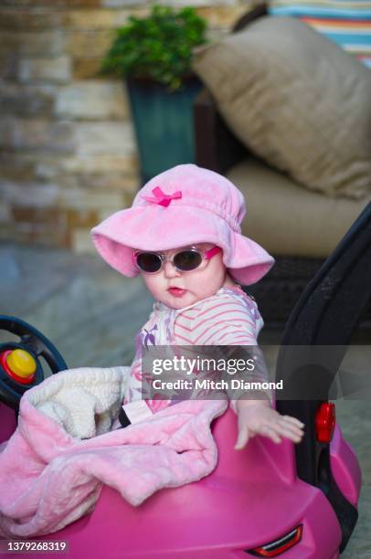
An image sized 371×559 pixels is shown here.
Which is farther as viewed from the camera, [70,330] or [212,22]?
[212,22]

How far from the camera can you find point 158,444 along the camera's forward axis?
53.1 inches

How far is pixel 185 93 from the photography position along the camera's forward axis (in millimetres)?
3328

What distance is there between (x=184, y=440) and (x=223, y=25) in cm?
237

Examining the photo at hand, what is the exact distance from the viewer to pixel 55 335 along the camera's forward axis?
9.11ft

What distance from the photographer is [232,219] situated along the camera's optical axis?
4.70 feet

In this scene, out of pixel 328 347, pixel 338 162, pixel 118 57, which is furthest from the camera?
pixel 118 57

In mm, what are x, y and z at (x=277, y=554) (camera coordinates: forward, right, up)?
(1269, 125, -376)

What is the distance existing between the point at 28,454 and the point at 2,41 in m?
2.45

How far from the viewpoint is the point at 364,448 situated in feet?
6.69

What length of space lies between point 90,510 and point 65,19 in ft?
8.25

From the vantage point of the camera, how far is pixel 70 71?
11.5ft

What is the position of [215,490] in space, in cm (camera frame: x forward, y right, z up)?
(129, 4, -29)

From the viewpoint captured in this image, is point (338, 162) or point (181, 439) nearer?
point (181, 439)

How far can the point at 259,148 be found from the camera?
2.53 meters

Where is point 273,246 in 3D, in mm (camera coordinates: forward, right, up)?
(2479, 235, 89)

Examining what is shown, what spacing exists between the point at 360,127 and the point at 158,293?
48.4 inches

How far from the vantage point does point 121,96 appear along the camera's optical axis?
350 centimetres

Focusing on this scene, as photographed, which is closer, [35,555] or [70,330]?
[35,555]

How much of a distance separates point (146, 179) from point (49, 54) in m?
0.61

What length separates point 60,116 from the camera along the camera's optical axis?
3.56m

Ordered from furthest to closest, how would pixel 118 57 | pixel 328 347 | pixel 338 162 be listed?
pixel 118 57 > pixel 338 162 > pixel 328 347

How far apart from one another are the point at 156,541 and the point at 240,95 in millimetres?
1499
